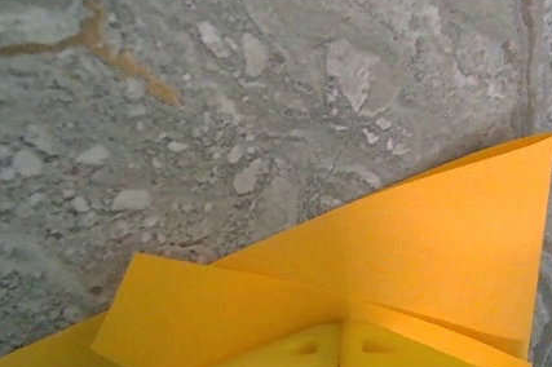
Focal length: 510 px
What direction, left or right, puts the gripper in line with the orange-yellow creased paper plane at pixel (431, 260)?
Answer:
right
